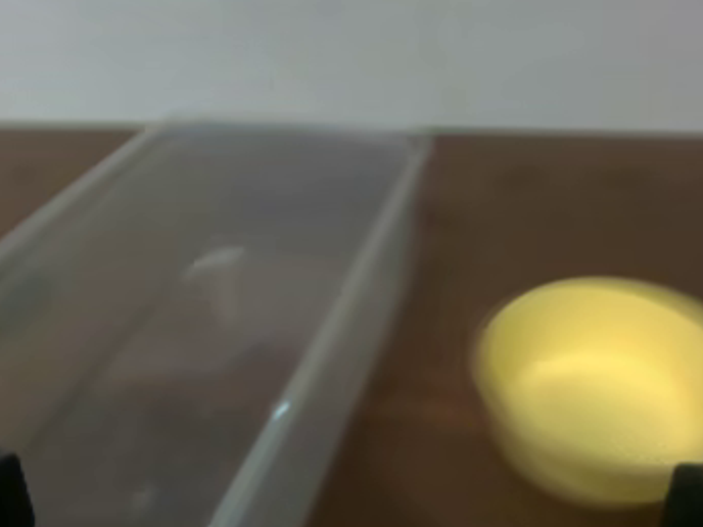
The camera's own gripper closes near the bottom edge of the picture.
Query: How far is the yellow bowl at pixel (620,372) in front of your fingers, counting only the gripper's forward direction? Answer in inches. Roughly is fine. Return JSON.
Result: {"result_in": 9}
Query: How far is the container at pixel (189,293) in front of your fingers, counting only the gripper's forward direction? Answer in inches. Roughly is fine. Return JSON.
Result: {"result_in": 13}
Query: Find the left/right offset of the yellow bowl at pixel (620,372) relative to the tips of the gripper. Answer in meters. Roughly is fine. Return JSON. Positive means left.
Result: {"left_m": -0.15}
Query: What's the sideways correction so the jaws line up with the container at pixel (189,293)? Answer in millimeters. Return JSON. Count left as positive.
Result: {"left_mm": 102}
